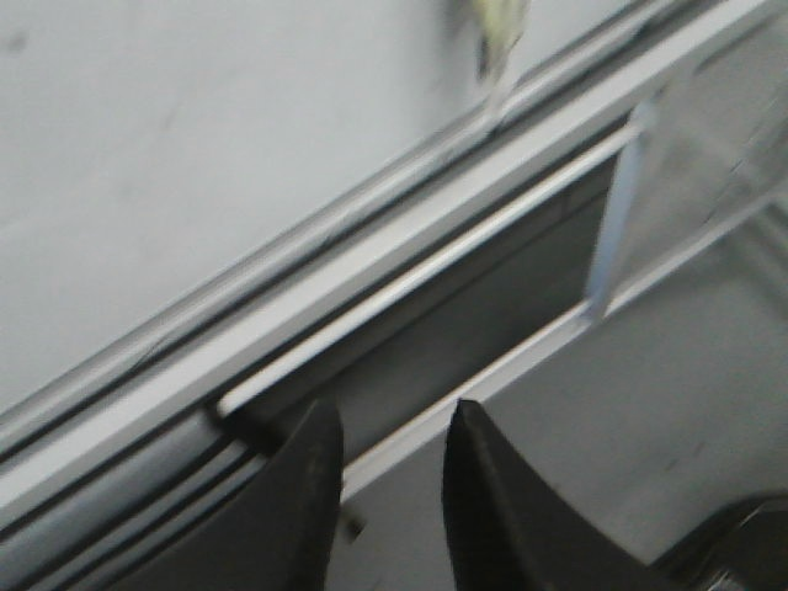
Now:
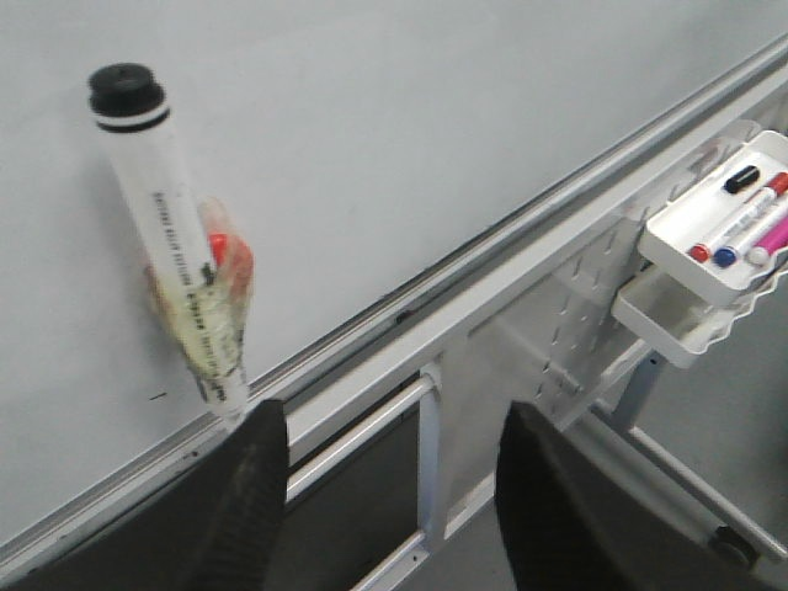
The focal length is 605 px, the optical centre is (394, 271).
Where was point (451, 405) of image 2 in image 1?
[650, 163]
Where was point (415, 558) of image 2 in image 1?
[579, 325]
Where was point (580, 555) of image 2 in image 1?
on the gripper
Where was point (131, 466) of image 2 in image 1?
[401, 156]
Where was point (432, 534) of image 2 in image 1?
[598, 305]
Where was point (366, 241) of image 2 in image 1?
out of view
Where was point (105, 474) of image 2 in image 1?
[383, 160]
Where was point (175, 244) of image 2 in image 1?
out of view
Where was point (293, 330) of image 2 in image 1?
[540, 39]
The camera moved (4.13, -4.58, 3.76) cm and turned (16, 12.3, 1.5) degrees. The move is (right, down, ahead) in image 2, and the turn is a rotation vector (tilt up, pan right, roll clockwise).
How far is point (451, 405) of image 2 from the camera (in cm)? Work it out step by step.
Match in image 1: (650, 163)
Lens distortion: small
Without the rotation = (650, 163) rotated by (-16, -12.3, -1.5) degrees = (505, 331)
Parallax in y = 331 - 405 = -74 px
Pixels from centre = 331 - 271 = 60 px
Depth = (focal length × move down - pixels from centre × move ahead) / parallax = (605 × (-4.58) - 60 × 3.76) / (-74) = (-2770.9 - 225.6) / (-74) = -2996.5 / (-74) = 40.5 cm
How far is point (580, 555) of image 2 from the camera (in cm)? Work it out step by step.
Match in image 1: it moves with the camera, so can't triangulate
Estimated depth ≈ 7.5 cm
